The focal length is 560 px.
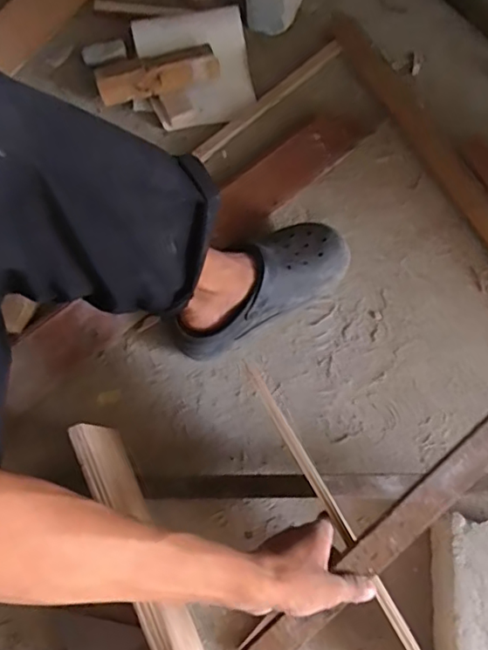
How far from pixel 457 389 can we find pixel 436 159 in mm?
382

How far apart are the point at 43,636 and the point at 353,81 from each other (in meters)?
0.97

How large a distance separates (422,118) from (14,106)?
2.581 ft

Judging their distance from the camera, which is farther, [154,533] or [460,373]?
[460,373]

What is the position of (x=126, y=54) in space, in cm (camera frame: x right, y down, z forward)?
(-19.6, -44.3, 98.1)

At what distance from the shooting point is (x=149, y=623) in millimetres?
507

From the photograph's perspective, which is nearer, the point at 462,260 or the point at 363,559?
the point at 363,559

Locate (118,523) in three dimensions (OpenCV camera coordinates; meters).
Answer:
(-0.086, 0.136, 0.368)

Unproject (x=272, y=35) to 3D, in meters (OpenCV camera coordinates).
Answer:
(0.050, -0.502, 1.049)

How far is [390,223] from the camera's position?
90.6 centimetres

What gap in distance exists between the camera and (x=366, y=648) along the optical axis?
25.69 inches

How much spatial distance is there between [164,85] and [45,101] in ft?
2.04

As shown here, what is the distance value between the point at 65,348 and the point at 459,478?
0.53 m

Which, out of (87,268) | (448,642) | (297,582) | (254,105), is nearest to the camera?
(297,582)

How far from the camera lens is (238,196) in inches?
34.18

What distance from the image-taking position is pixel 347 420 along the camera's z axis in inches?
30.35

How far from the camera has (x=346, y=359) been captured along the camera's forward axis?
0.81 metres

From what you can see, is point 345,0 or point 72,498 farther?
point 345,0

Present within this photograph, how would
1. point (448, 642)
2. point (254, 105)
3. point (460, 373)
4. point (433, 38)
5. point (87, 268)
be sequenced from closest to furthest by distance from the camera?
point (87, 268), point (448, 642), point (460, 373), point (254, 105), point (433, 38)

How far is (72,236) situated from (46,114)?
98mm

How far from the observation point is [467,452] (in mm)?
498

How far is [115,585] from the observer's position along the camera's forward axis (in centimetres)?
36.4

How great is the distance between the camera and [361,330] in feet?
2.71
